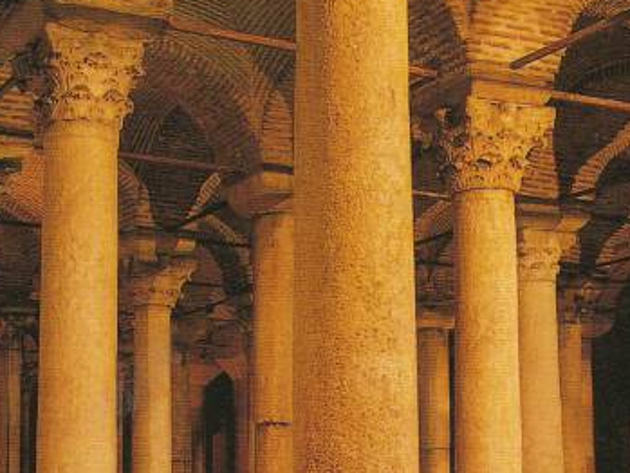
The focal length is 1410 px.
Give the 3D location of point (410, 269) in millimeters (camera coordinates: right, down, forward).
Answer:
(397, 138, 5958)

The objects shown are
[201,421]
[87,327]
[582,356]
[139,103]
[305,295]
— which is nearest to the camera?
[305,295]

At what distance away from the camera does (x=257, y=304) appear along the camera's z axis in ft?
43.6

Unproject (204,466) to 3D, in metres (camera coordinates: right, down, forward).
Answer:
(-2.54, 5.29, 32.62)

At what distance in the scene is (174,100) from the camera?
1455 centimetres

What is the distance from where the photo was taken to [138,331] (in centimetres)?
1711

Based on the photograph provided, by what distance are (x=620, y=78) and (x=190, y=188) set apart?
513 cm

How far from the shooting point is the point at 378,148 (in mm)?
5925

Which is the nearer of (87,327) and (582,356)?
(87,327)

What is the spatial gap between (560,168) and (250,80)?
4.25 m

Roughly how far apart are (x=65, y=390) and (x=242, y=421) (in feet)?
68.4

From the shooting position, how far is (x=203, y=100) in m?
13.9

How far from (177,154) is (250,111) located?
354 cm

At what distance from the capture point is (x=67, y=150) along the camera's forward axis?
907 centimetres

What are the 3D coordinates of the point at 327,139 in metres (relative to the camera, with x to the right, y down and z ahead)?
(0.05, -0.41, 5.94)

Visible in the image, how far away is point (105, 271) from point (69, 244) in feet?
0.94

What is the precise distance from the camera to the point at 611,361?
28.7 metres

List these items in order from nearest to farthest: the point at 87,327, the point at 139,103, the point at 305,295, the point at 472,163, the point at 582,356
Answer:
the point at 305,295
the point at 87,327
the point at 472,163
the point at 139,103
the point at 582,356

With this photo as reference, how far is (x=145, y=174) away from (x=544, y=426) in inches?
262

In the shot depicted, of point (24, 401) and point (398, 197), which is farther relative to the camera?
point (24, 401)

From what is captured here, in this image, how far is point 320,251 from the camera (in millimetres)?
5855

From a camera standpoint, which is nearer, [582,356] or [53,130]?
[53,130]

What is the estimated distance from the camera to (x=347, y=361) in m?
5.75
